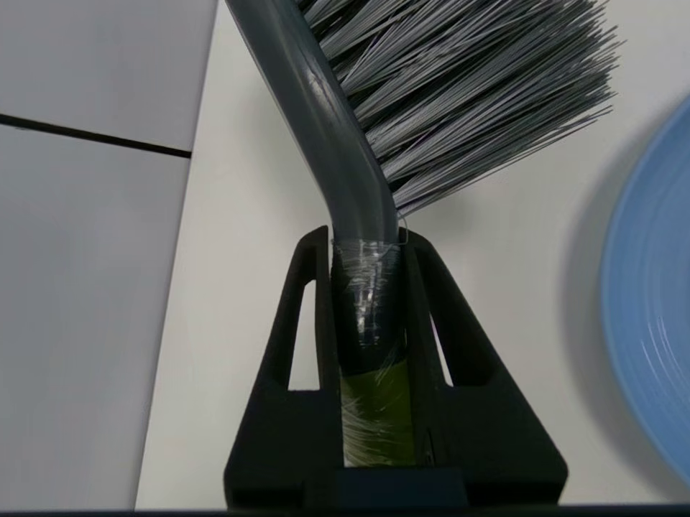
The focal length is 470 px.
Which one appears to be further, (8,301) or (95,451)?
(95,451)

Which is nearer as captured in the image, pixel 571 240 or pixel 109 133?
pixel 571 240

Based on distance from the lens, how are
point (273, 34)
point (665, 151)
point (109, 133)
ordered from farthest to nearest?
point (109, 133) → point (665, 151) → point (273, 34)

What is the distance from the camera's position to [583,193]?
203 millimetres

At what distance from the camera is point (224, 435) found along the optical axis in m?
0.31

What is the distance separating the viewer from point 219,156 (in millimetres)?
301

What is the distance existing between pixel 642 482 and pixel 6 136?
0.34 m

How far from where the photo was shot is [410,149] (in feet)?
0.40

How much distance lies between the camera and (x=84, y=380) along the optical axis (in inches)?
11.73

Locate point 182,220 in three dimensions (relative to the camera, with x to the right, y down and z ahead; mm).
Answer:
(-113, -26, 321)

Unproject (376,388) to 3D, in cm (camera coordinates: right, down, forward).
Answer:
(0.7, 3.0, 10.6)

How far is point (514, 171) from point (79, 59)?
0.789 feet

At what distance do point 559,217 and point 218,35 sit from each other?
234 millimetres

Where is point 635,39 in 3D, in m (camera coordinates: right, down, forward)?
(0.119, -0.090, 0.192)

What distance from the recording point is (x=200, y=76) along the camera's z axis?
312mm

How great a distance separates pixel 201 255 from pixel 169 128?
0.284 feet

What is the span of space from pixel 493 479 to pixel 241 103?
0.27 meters

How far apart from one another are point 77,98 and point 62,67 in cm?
1.7

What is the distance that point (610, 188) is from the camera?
199mm

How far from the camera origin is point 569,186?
8.11 inches

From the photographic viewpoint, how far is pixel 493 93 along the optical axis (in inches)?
4.62

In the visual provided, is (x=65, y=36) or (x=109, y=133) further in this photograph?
(x=109, y=133)

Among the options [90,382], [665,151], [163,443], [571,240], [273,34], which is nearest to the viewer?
[273,34]
